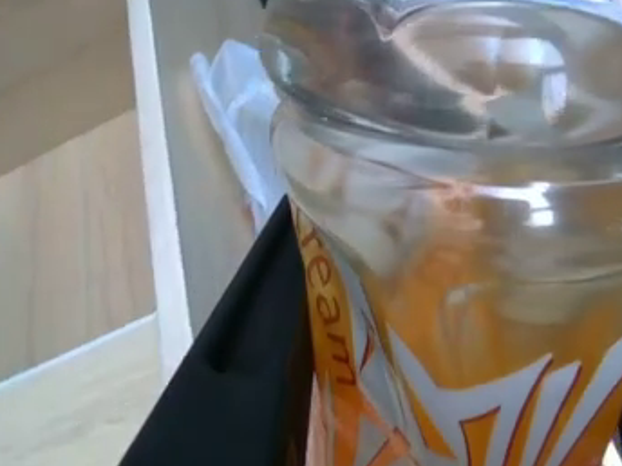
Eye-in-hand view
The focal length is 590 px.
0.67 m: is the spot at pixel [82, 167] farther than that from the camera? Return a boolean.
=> true
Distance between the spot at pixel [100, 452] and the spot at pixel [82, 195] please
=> ~1.14 m
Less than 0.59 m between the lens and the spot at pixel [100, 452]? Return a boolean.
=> true
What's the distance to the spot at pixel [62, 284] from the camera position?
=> ~1.24 m
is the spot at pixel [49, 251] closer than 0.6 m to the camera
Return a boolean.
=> false
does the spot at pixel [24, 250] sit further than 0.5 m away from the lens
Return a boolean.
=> true
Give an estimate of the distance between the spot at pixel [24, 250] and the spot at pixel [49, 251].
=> ~0.07 m
